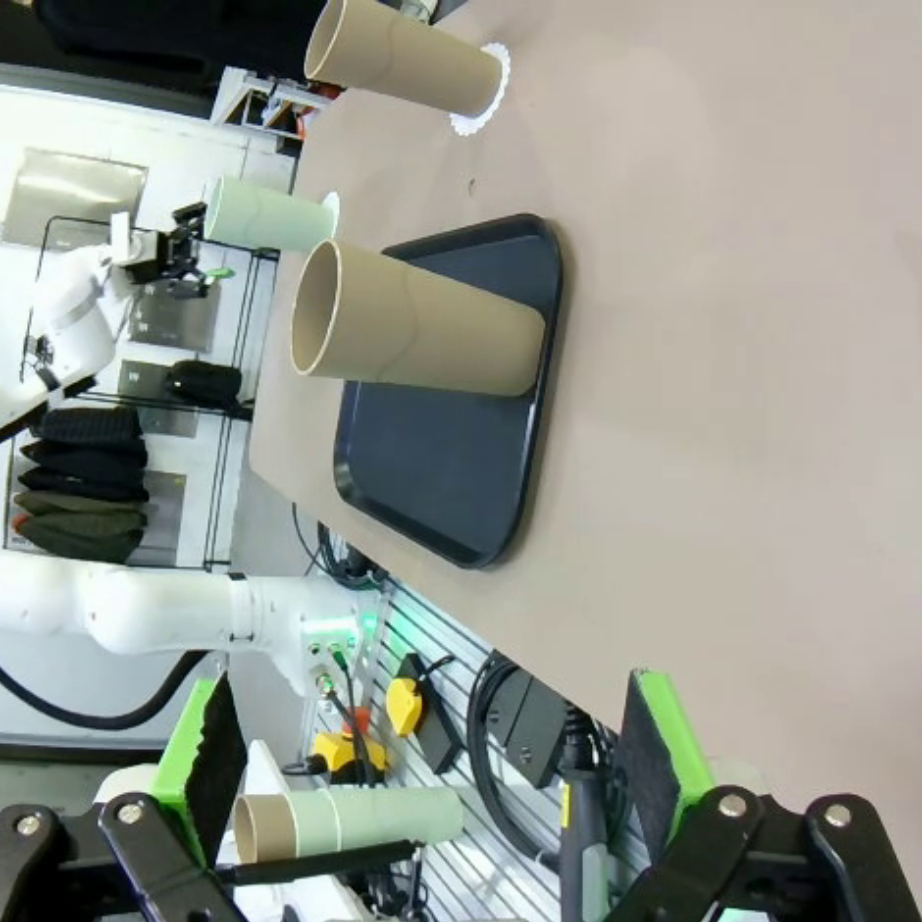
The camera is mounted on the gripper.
Along its longest axis, the cup at (377, 318) measures 165 millimetres.
By my estimate, the cup at (377, 318) is 402 millimetres from the camera.
Side to side, the width of the cup at (377, 318) is about 72 millimetres.
The distance between the lens and the tray is 597 millimetres.
